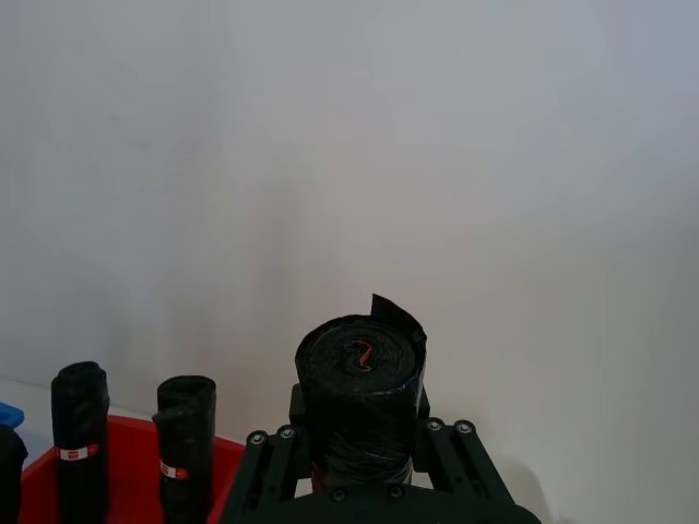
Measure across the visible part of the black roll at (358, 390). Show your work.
Actual size ≈ 3.7 cm
Opposite edges: (303, 394), (422, 386)
Apparent size = √((422 − 303)² + (394 − 386)²) = 119 px
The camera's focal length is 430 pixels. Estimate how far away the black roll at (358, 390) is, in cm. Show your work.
Distance from the camera = focal length × actual size ÷ apparent size = 430 × 3.7 ÷ 119 = 13.4 cm
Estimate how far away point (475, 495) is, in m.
0.114
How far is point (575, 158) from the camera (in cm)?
40.9
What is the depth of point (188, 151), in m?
0.470
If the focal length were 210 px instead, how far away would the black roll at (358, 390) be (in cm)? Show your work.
Distance from the camera = focal length × actual size ÷ apparent size = 210 × 3.7 ÷ 119 = 6.5 cm
